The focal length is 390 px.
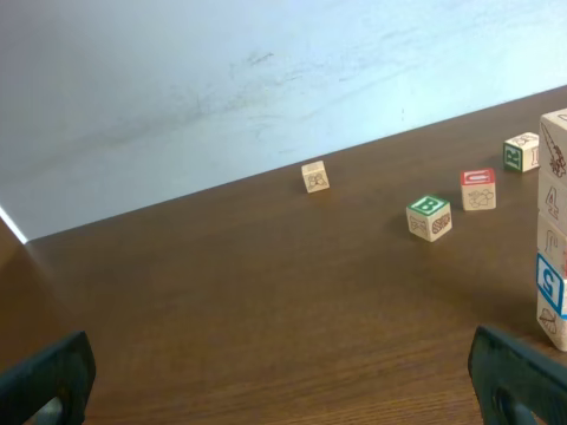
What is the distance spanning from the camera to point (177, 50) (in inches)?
21.36

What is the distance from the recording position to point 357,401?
10.16 inches

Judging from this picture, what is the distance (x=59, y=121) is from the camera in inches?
23.33

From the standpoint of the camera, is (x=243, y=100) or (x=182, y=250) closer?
(x=182, y=250)

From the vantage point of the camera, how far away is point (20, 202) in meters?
0.663

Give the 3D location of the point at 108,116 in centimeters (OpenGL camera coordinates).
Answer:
(-27.0, 14.8, -58.9)

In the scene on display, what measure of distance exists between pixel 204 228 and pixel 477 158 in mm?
367

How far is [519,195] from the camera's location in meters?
0.389

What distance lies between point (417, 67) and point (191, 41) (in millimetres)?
325

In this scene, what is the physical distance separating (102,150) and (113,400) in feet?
1.376

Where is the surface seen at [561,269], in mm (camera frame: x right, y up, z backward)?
(159, -33, -216)

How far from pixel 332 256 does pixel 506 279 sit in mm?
158

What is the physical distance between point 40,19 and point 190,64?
209mm

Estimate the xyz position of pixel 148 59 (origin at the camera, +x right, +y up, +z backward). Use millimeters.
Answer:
(-194, 219, -548)

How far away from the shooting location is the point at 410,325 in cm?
29.7

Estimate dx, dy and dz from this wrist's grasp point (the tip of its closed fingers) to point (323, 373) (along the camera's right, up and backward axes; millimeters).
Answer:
(30, -86, -189)

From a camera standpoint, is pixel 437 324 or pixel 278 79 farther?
pixel 278 79

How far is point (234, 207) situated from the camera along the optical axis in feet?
1.842

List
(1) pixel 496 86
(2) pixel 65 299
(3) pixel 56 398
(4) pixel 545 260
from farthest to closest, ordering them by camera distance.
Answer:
1. (1) pixel 496 86
2. (2) pixel 65 299
3. (4) pixel 545 260
4. (3) pixel 56 398

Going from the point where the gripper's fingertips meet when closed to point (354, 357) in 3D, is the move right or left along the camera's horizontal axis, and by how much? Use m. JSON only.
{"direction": "right", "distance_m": 0.055}

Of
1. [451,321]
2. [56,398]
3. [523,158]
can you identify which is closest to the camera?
[56,398]

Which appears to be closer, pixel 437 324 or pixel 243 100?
pixel 437 324

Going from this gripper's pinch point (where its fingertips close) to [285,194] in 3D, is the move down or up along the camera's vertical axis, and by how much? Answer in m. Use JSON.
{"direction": "up", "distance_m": 0.060}

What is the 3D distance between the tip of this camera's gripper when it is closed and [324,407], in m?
0.197

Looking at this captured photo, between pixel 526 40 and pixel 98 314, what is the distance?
0.670 meters

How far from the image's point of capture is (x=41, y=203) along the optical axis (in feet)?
2.178

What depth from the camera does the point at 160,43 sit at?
0.537m
